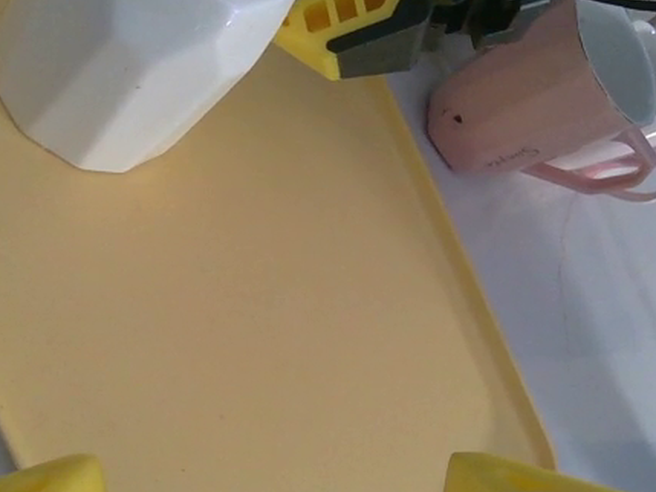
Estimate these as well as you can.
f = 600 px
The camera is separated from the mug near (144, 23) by 0.179 meters.
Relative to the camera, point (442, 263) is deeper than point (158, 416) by 0.141 meters.
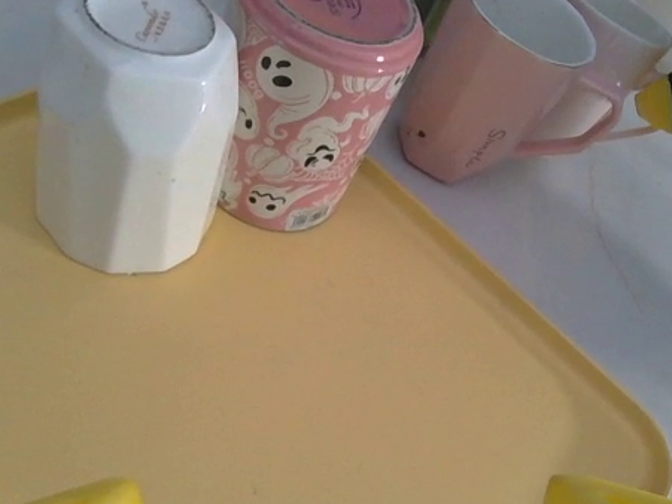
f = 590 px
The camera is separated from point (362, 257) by 0.331 meters.
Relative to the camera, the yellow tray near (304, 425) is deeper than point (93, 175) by 0.036 meters.
